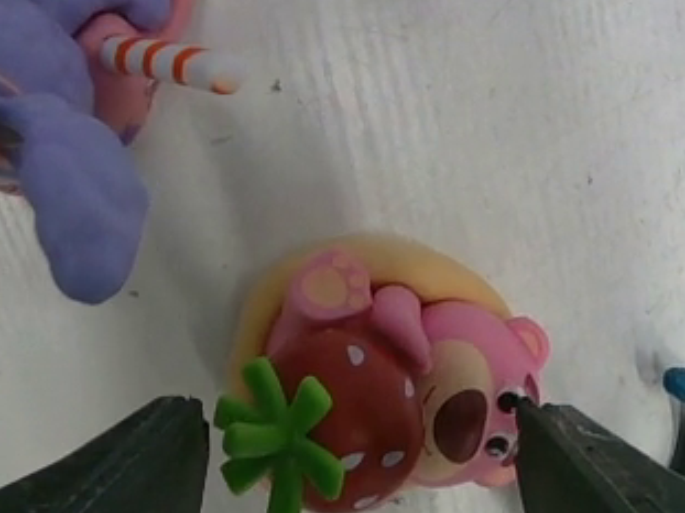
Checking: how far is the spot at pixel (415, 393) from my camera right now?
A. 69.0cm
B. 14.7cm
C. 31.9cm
B.
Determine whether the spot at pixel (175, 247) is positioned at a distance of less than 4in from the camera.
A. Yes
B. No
B.
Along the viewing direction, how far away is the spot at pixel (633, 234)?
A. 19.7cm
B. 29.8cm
A.
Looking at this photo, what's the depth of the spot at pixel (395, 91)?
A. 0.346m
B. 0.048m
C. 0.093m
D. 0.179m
D.
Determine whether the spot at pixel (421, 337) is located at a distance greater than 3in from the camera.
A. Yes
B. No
A.
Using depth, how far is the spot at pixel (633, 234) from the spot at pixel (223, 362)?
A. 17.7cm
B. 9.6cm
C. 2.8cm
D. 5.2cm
B.
